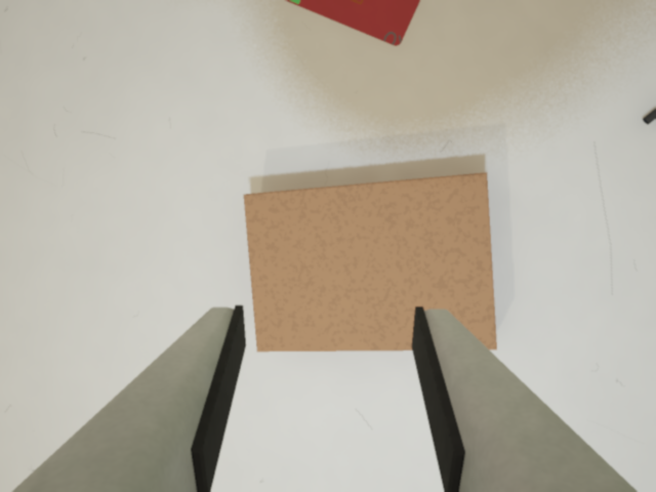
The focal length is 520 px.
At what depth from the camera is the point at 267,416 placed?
1.108ft

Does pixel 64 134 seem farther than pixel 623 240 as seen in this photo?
Yes

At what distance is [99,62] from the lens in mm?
347

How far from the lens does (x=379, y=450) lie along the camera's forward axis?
321 millimetres

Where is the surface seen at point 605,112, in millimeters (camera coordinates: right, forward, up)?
(145, 275, 70)

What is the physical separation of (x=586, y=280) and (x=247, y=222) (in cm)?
19.0

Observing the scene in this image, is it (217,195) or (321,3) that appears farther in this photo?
(217,195)

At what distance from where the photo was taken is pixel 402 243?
28.0cm

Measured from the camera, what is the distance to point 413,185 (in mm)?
276

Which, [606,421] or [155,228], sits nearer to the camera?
[606,421]

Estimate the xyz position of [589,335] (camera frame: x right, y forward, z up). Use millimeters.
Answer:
(143, 286, -49)

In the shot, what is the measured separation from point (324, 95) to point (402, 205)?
86 millimetres

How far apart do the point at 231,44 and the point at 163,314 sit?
0.179 metres

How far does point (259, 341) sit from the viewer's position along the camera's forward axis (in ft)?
1.000

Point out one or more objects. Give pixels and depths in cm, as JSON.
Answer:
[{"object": "box", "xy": [369, 262], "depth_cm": 28.5}]

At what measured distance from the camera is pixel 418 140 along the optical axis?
300 millimetres

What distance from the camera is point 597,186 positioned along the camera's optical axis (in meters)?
0.279

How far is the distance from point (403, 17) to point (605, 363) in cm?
22.1
